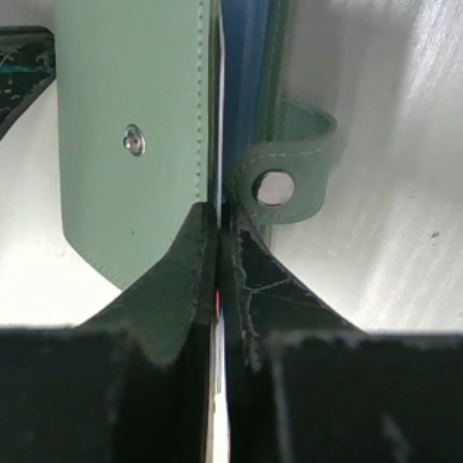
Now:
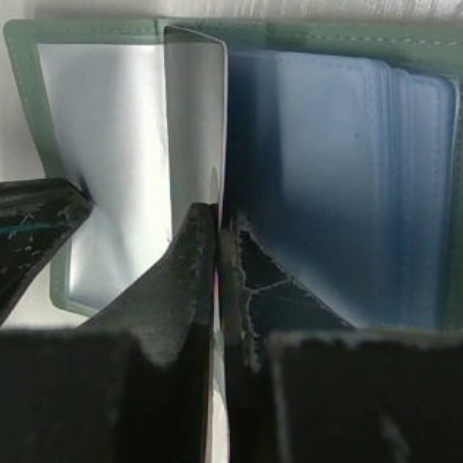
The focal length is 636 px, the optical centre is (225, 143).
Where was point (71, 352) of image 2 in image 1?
on the gripper
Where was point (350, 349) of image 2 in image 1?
on the gripper
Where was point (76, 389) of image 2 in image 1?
on the gripper
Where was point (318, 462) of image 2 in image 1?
on the gripper
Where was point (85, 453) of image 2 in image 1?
on the gripper
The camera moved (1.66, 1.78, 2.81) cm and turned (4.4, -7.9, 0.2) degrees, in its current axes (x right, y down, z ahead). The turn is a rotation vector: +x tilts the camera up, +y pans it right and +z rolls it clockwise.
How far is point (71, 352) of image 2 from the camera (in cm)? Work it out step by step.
Match in image 1: it moves with the camera, so can't triangulate
Estimated depth ≈ 3.3 cm
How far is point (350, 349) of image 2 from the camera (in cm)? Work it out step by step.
Match in image 1: it moves with the camera, so can't triangulate
Estimated depth ≈ 3.3 cm
